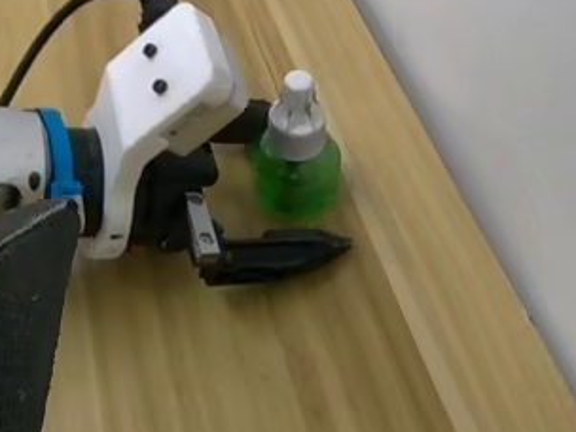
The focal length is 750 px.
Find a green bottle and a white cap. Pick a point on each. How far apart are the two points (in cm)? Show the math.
Green bottle: pixel (298, 158), depth ≈ 38.2 cm
White cap: pixel (298, 118), depth ≈ 37.1 cm
Gap across the image ≈ 2.0 cm
Depth gap = 38.2 − 37.1 = 1.1 cm
Distance = √(gap across the image² + depth gap²) = √(2.0² + 1.1²) = 2.3 cm
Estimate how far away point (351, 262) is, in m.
0.38
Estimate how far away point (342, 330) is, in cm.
35.6
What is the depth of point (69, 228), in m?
0.10
